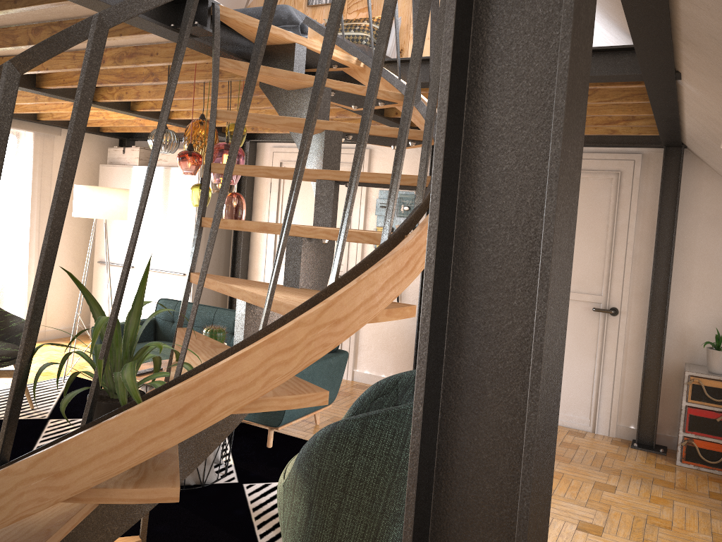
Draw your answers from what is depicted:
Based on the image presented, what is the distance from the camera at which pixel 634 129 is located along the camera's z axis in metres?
4.56

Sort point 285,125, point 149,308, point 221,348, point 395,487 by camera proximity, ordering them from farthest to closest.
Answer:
point 149,308 → point 285,125 → point 395,487 → point 221,348

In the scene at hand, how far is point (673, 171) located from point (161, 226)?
4.93 m

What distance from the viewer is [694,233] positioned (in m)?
4.84

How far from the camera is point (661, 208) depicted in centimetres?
487

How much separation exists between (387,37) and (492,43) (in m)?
1.24

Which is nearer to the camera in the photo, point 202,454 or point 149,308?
point 202,454

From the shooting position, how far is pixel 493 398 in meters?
0.72

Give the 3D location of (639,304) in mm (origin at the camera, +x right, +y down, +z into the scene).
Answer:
(2235, 482, 5020)

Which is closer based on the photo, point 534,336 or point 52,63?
point 534,336

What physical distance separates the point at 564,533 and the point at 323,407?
1959mm

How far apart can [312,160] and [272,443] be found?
228 centimetres

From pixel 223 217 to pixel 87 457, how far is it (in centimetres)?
253

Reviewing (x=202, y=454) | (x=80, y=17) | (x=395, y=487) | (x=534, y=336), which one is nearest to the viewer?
(x=534, y=336)

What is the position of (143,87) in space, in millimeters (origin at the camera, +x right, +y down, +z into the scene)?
(-1637, -1178, 4703)

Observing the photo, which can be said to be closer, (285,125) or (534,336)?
(534,336)

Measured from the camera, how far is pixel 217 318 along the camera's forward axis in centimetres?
518

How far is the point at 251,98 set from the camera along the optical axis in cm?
166

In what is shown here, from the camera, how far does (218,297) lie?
270 inches

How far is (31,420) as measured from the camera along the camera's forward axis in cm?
444

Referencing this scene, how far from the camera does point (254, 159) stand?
6766 mm

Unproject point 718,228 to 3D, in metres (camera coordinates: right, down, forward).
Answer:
(2.73, -0.12, 4.76)

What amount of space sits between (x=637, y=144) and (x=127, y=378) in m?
4.44
